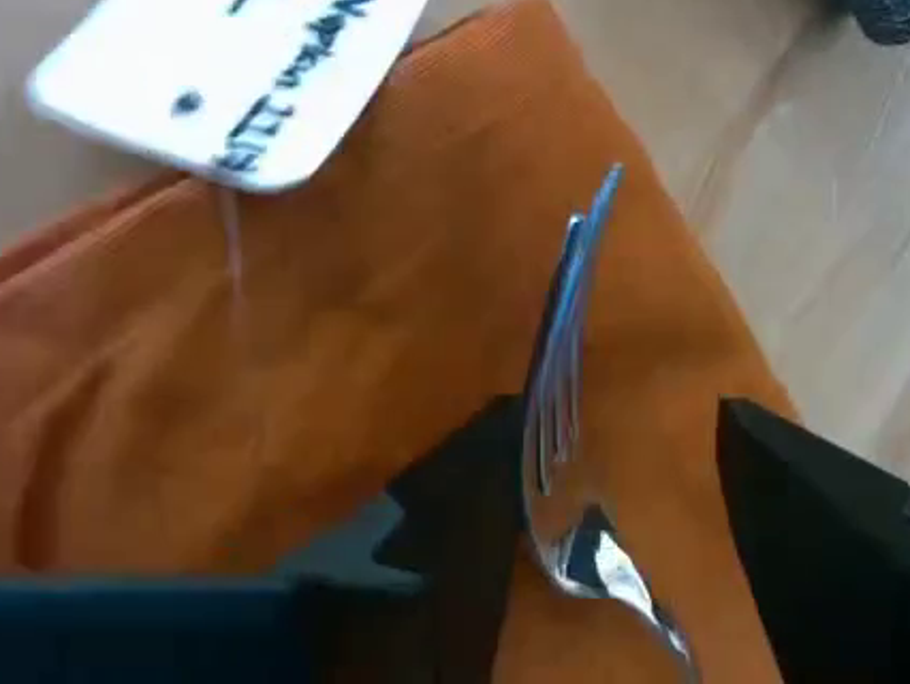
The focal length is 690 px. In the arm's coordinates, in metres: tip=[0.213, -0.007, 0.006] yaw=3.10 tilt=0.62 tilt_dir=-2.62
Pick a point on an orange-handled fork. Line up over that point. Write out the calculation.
Orange-handled fork: at (554, 377)
Going straight down, the gripper lands at: (580, 415)
Error right in the picture ≈ -0.006 m
Error up in the picture ≈ 0.007 m
Picture right, in the arm's axes = (cos(yaw), sin(yaw)) = (cos(3.10), sin(3.10)) = (-0.999, 0.042)
Picture up, in the arm's axes = (-sin(yaw), cos(yaw)) = (-0.042, -0.999)
Move = error right × picture right + error up × picture up = -0.006 × (-0.999, 0.042) + 0.007 × (-0.042, -0.999) = (0.006, -0.007) m
New position = tip + move = (0.213, -0.007) + (0.006, -0.007) = (0.219, -0.014) m
Distance to move = √(0.006² + (-0.007)²) = 0.009 m
Lined up before moving (within 0.02 m)? 0.009 < 0.02, so yes
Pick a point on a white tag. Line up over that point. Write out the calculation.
White tag: at (250, 43)
Going straight down, the gripper lands at: (580, 415)
Error right in the picture ≈ -0.052 m
Error up in the picture ≈ 0.054 m
Picture right, in the arm's axes = (cos(yaw), sin(yaw)) = (cos(3.10), sin(3.10)) = (-0.999, 0.042)
Picture up, in the arm's axes = (-sin(yaw), cos(yaw)) = (-0.042, -0.999)
Move = error right × picture right + error up × picture up = -0.052 × (-0.999, 0.042) + 0.054 × (-0.042, -0.999) = (0.050, -0.056) m
New position = tip + move = (0.213, -0.007) + (0.050, -0.056) = (0.263, -0.063) m
Distance to move = √(0.050² + (-0.056)²) = 0.075 m
Lined up before moving (within 0.02 m)? 0.075 ≥ 0.02, so no
